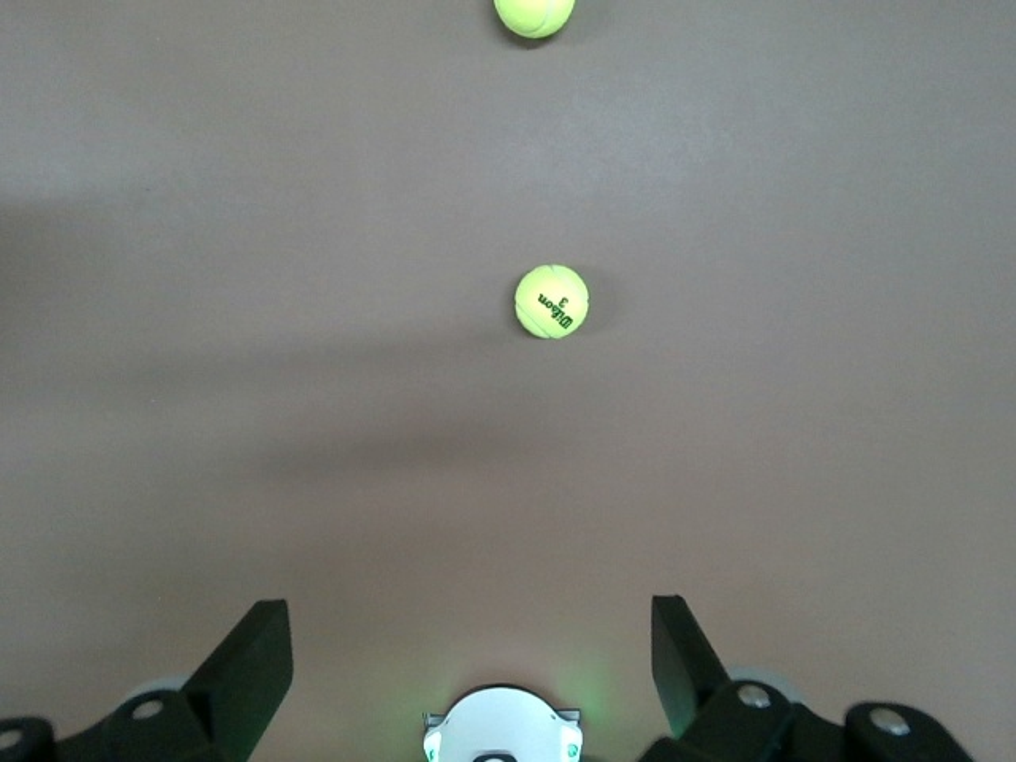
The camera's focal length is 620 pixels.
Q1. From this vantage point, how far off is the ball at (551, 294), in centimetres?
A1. 55.1

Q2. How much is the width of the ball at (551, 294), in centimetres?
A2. 6.6

